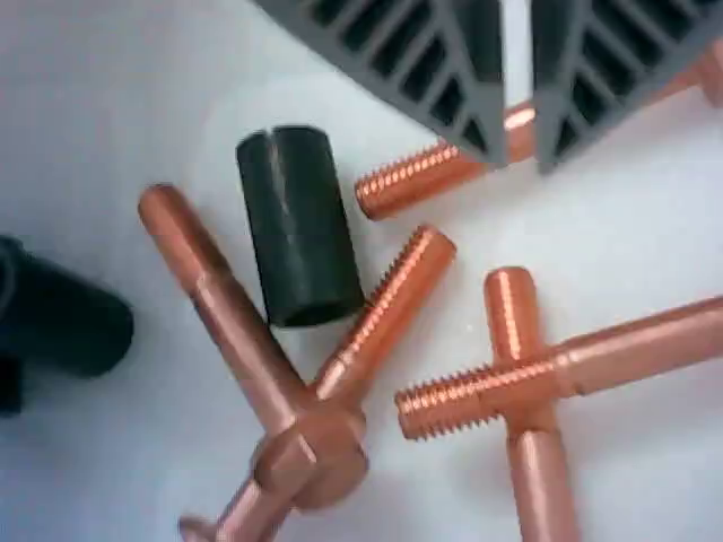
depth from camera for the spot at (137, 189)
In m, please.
0.201 m.

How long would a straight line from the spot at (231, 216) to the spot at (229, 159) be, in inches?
0.9 in.

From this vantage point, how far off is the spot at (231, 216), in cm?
20.1 cm.

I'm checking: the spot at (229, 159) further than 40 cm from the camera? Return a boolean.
False

